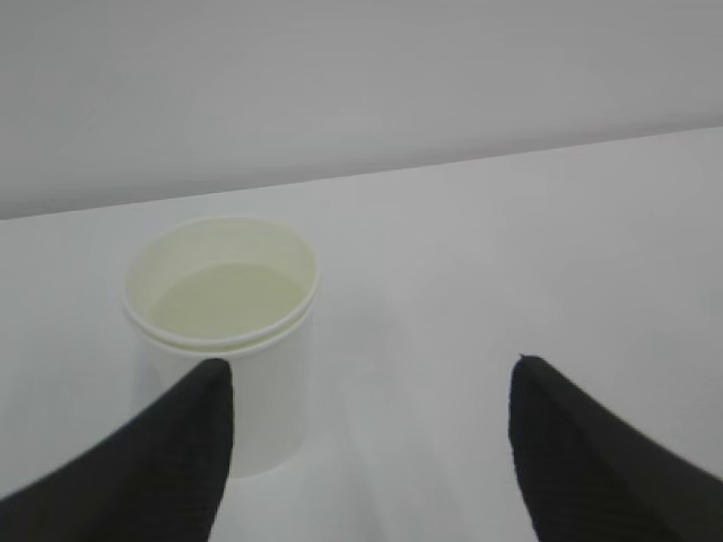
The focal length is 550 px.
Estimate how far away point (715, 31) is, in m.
0.474
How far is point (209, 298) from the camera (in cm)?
22.1
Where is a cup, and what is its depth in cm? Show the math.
Pixel: (224, 287)
Opposite edges: (187, 223), (303, 436)
Span in pixels = sqrt((303 - 187)^2 + (436 - 223)^2) = 243 px
Physical span: about 10.2 cm
Depth = focal length * physical span / span in pixels = 550 * 10.2 / 243 = 23.1 cm
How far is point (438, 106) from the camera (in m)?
0.448
